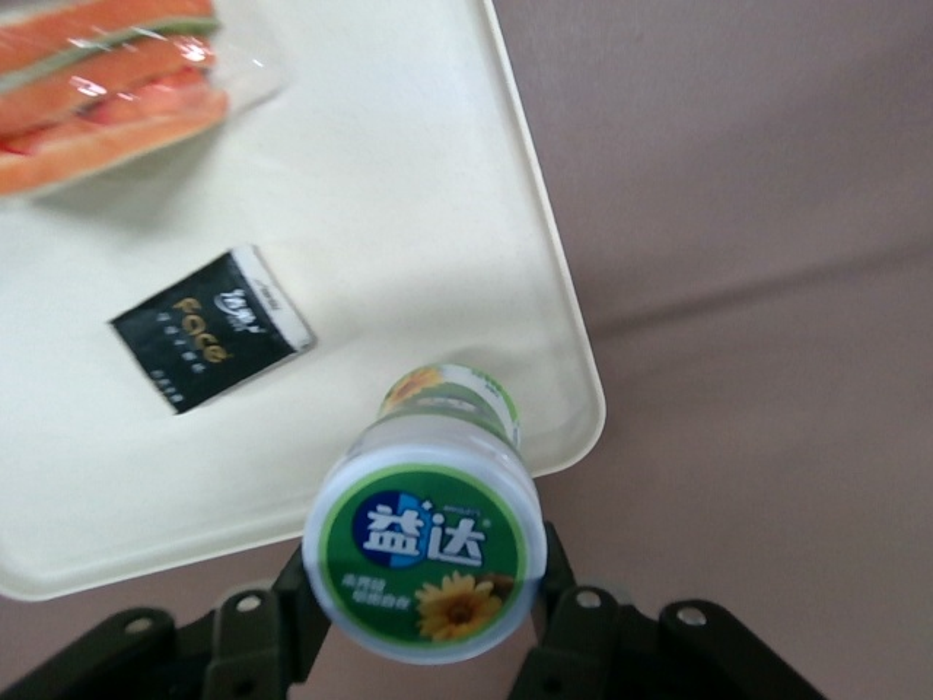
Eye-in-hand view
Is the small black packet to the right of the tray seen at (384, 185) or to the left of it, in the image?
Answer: Left
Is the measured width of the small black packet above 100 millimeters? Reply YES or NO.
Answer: NO
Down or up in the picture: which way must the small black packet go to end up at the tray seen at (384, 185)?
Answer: Up
